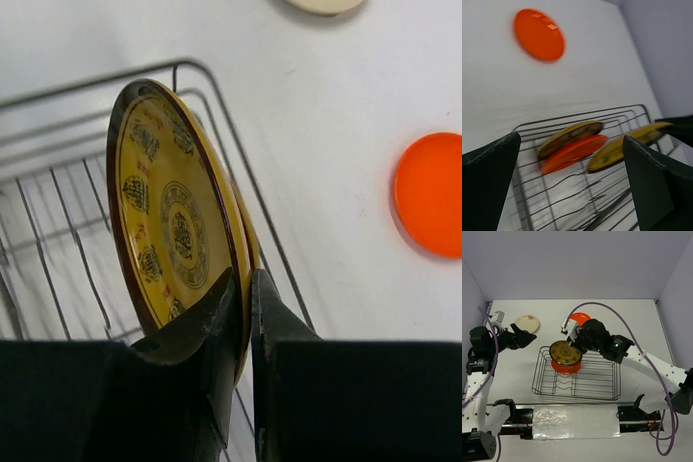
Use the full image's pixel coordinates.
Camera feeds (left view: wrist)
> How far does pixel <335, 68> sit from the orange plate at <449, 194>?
8.0 in.
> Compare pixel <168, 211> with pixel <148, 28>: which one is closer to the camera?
Pixel <168, 211>.
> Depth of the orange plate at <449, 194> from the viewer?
16.8 in.
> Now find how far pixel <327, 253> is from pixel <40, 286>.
11.4 in.
